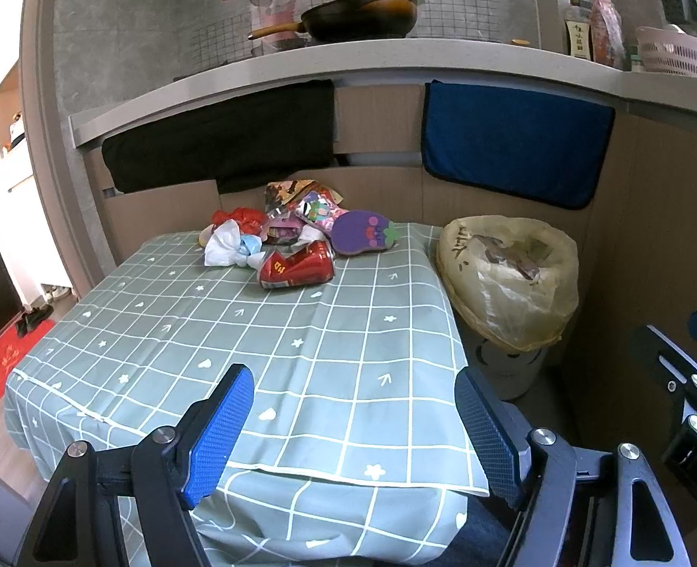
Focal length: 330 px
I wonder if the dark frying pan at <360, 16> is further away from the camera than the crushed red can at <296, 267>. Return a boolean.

true

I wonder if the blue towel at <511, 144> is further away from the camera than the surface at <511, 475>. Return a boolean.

true

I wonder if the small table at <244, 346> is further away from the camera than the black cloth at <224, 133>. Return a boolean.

false

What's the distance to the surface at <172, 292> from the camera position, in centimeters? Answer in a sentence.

The surface at <172, 292> is at a depth of 46.5 cm.

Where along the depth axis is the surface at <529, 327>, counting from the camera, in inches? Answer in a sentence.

The surface at <529, 327> lies at roughly 15.2 in from the camera.

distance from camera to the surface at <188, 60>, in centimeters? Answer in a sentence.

The surface at <188, 60> appears at a camera distance of 102.1 cm.

